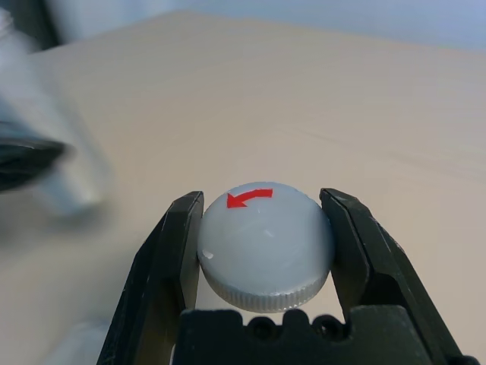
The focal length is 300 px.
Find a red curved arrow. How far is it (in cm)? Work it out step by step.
Position in the image: (250, 197)
Edges: (226, 202), (272, 194)
Size in pixels = √((272 - 226)² + (202 - 194)²) = 47 px
Actual size ≈ 1.8 cm
Depth = focal length × actual size / size in pixels = 300 × 1.8 / 47 = 11.5 cm
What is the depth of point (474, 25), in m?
0.679
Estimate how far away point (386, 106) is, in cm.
53.5
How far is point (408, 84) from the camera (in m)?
0.610
